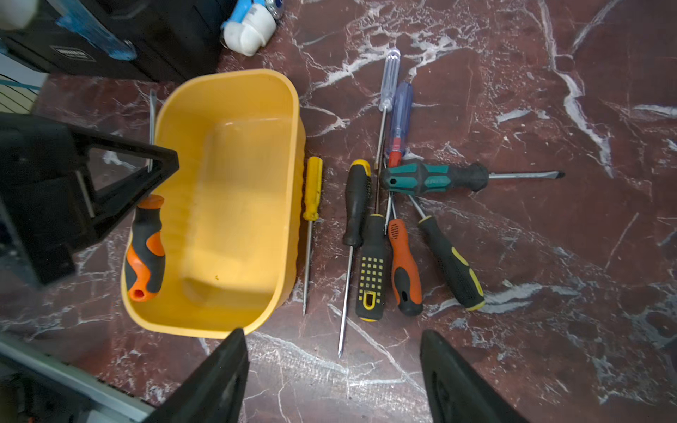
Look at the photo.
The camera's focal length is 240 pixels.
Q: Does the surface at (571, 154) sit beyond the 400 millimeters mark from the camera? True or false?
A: False
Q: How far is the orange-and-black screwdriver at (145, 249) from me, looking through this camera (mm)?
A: Roughly 183 millimeters
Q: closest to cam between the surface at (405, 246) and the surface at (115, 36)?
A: The surface at (405, 246)
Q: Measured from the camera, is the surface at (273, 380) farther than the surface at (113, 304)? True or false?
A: False
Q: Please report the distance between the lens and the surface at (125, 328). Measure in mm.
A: Roughly 284 millimeters
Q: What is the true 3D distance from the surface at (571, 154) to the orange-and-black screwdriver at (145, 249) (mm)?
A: Roughly 394 millimeters
